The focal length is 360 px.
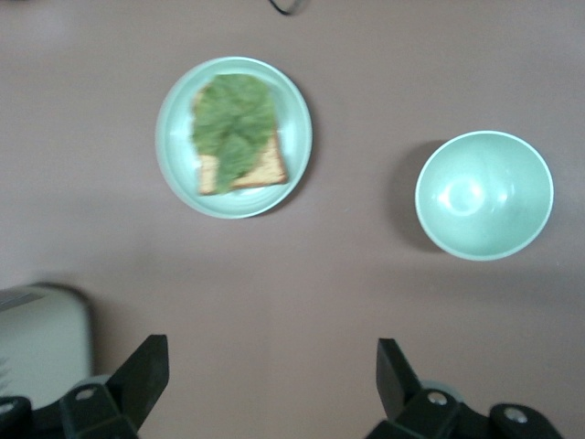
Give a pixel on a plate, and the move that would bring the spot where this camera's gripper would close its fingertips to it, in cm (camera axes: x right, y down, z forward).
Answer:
(174, 138), offset (-14.9, -17.3, 29.9)

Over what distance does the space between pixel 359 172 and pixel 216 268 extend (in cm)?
23.0

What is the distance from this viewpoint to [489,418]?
9.8cm

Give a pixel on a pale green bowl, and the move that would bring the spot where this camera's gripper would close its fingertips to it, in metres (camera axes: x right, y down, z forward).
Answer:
(484,193), offset (0.229, -0.097, 0.242)

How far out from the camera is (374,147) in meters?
0.436

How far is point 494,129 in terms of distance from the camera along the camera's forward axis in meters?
0.412

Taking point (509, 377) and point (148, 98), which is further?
point (148, 98)

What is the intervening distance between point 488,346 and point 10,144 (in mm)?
722

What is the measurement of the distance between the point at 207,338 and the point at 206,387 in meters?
0.072

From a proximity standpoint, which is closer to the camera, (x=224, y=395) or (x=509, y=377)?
(x=509, y=377)

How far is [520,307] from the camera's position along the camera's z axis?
1.382 ft

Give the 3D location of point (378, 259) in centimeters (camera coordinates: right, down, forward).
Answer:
(10.5, 4.5, 44.6)

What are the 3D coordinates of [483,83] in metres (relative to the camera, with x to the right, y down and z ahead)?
(0.219, -0.163, 0.410)

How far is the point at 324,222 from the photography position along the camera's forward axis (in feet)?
1.491

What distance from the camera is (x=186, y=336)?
500 mm

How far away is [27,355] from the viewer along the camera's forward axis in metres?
0.419

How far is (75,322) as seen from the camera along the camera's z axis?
491mm

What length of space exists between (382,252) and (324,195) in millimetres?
102

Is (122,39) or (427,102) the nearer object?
(427,102)
